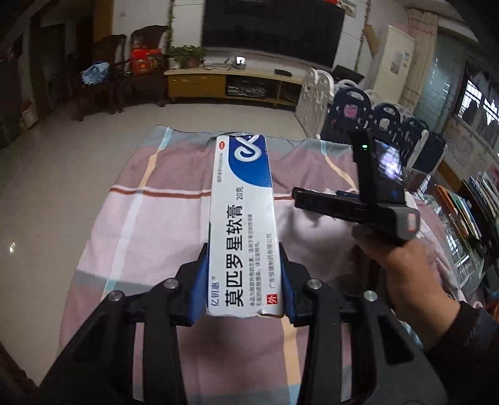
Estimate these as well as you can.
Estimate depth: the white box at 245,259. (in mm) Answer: 95 mm
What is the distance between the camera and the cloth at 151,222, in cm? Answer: 24.6 cm
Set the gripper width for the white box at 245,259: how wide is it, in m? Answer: 0.036 m
